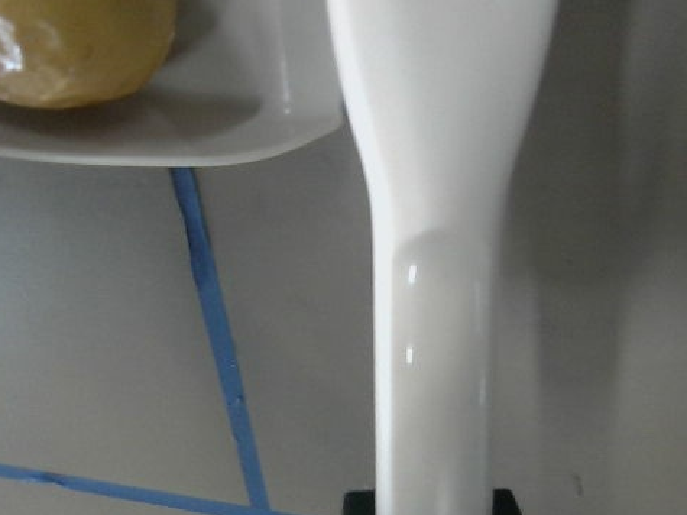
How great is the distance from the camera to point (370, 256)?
0.737ft

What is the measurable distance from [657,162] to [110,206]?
18.7 centimetres

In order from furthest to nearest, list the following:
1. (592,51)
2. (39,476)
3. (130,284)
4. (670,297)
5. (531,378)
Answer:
(39,476), (130,284), (531,378), (670,297), (592,51)

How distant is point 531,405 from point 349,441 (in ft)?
0.254

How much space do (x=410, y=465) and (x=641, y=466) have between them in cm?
14.8

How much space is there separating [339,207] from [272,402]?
97mm

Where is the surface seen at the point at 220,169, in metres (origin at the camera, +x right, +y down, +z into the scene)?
(-0.042, -0.030, 0.231)

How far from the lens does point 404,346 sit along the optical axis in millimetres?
119

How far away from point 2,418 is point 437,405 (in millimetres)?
295

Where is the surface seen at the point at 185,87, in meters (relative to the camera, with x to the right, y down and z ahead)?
(-0.049, -0.053, 0.213)

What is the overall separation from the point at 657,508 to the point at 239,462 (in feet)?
0.568

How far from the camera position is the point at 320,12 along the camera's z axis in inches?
7.53

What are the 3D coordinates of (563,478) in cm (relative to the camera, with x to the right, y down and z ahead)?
(8.2, 8.2, 24.1)

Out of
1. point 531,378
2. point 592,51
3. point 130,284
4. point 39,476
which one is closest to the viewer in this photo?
point 592,51

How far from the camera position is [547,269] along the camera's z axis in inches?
8.12

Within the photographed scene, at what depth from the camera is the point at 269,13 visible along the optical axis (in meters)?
0.196

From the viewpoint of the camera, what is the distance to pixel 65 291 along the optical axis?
0.282 m

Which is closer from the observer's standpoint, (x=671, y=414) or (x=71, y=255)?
(x=671, y=414)

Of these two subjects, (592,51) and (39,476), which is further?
(39,476)

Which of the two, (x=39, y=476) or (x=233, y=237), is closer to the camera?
(x=233, y=237)

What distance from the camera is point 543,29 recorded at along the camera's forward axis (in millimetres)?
112

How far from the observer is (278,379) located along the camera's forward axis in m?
0.268

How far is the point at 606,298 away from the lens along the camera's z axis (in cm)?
20.6
